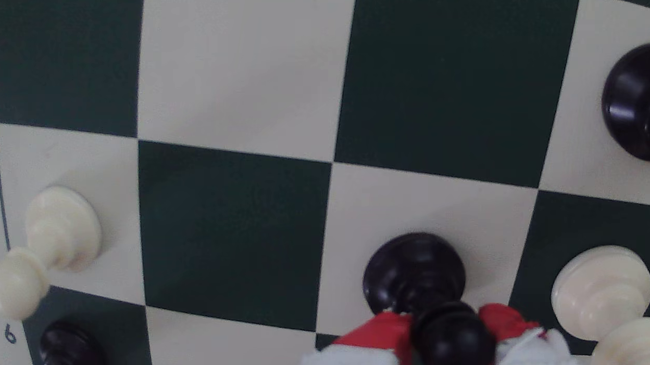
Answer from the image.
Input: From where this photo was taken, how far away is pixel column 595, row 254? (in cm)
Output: Approximately 11cm
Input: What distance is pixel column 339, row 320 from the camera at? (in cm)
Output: Approximately 13cm
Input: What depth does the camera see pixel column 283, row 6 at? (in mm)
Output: Approximately 103mm
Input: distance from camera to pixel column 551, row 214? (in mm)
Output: Approximately 113mm
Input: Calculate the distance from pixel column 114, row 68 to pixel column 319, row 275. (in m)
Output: Approximately 0.06m
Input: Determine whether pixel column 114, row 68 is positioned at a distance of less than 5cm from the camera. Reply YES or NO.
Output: NO
